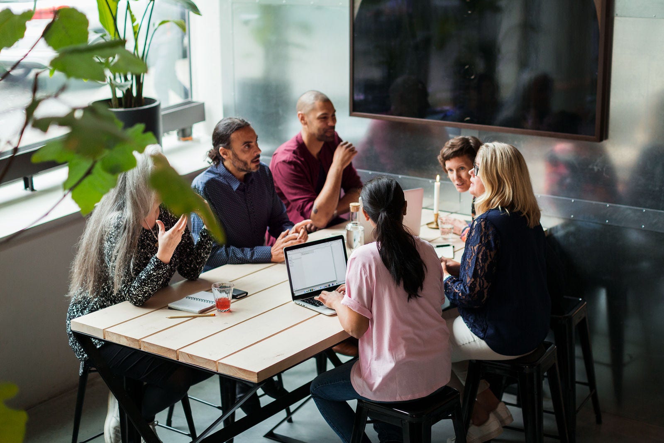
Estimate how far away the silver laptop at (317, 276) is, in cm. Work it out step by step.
Edge pixels: (327, 237), (327, 315)
Actual size ≈ 28.3 cm
Apparent size = 315 − 237 = 78 px
Focal length ≈ 710 px
Depth = focal length × actual size ÷ apparent size = 710 × 28.3 ÷ 78 = 257.6 cm
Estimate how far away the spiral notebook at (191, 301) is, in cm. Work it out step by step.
Edge pixels: (169, 308), (212, 293)
Actual size ≈ 16.1 cm
Apparent size = √((212 − 169)² + (308 − 293)²) = 46 px
Depth = focal length × actual size ÷ apparent size = 710 × 16.1 ÷ 46 = 248.5 cm
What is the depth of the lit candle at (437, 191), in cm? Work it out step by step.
Edge pixels: (437, 174), (435, 213)
Actual size ≈ 19.0 cm
Apparent size = √((437 − 435)² + (213 − 174)²) = 39 px
Depth = focal length × actual size ÷ apparent size = 710 × 19.0 ÷ 39 = 345.9 cm
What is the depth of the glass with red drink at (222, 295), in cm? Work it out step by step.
Edge pixels: (222, 282), (222, 312)
Actual size ≈ 10.4 cm
Apparent size = 312 − 282 = 30 px
Depth = focal length × actual size ÷ apparent size = 710 × 10.4 ÷ 30 = 246.1 cm
